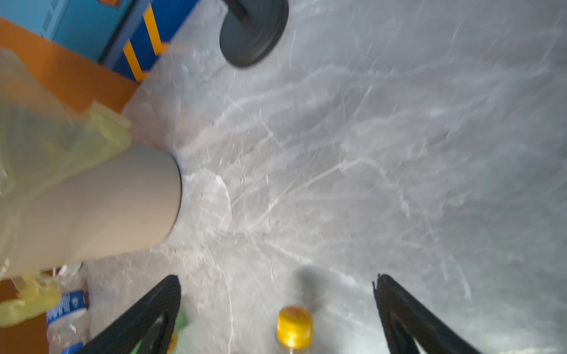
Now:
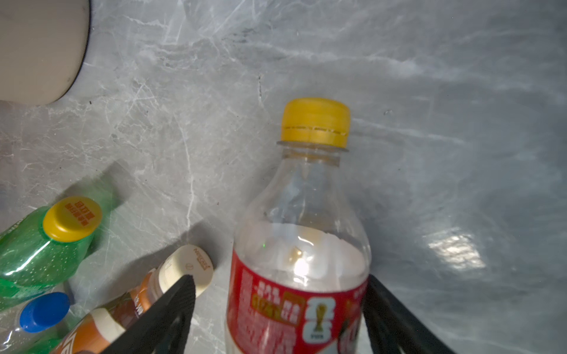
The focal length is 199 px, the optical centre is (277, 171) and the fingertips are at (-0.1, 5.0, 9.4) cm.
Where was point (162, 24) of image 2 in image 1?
[219, 216]
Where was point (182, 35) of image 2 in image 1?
[229, 226]
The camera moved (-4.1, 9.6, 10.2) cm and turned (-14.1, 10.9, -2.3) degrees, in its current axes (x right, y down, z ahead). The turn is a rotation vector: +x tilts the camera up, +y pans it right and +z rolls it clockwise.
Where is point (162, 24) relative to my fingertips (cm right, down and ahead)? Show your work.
Match in image 1: (219, 216)
Lens distortion: small, but non-square pixels can throw off triangulation
Estimated depth ≈ 15.6 cm
Right of the camera ≈ -9.0 cm
Down from the camera ≈ -10.9 cm
From the fingertips = (right, down, depth) − fingertips = (-9.0, -10.9, 15.6) − (-0.1, 5.0, 9.4) = (-8.9, -15.9, 6.2) cm
Between the fingers? no
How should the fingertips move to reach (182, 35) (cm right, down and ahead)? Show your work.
Match in image 1: (229, 226)
Lens distortion: small, but non-square pixels can throw off triangulation
Estimated depth ≈ 15.0 cm
Right of the camera ≈ -7.2 cm
Down from the camera ≈ -9.7 cm
From the fingertips = (right, down, depth) − fingertips = (-7.2, -9.7, 15.0) − (-0.1, 5.0, 9.4) = (-7.1, -14.7, 5.6) cm
Between the fingers? no
